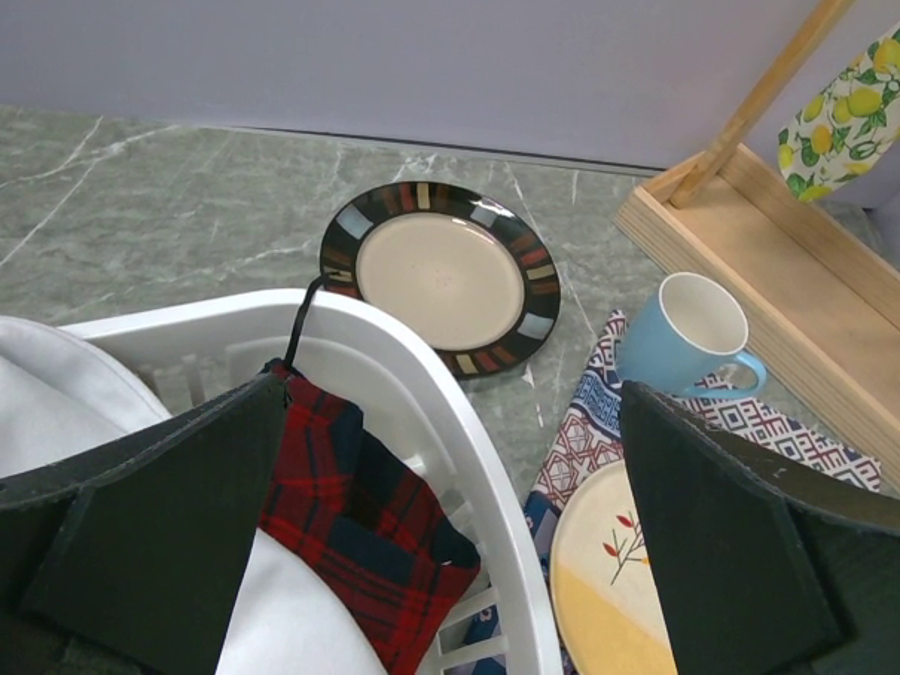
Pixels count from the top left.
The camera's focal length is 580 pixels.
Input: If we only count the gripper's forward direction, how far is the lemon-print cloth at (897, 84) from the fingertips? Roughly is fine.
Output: Close to 32 cm.
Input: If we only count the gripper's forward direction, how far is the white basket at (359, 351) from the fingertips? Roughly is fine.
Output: Close to 12 cm.
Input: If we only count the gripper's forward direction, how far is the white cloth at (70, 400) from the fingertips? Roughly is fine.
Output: Close to 4 cm.
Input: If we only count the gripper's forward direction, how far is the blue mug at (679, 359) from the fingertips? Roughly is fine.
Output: Close to 20 cm.
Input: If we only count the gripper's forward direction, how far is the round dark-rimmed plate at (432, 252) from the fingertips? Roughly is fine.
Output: Close to 33 cm.
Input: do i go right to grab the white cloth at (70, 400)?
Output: no
